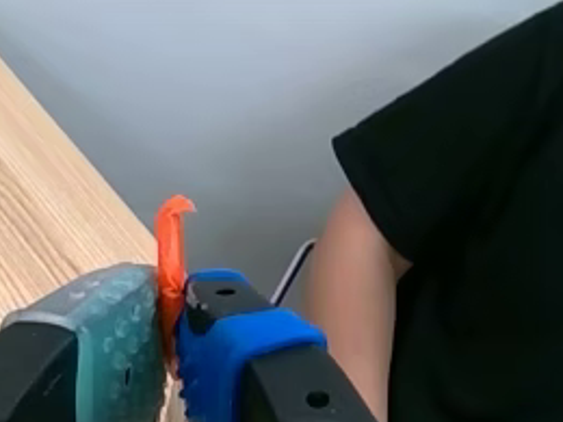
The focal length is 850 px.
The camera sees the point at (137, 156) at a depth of 0.96m.
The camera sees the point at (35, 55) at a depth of 0.89m.
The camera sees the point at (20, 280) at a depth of 0.56m.
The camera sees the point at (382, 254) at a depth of 0.76m.
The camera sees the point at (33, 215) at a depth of 0.62m.
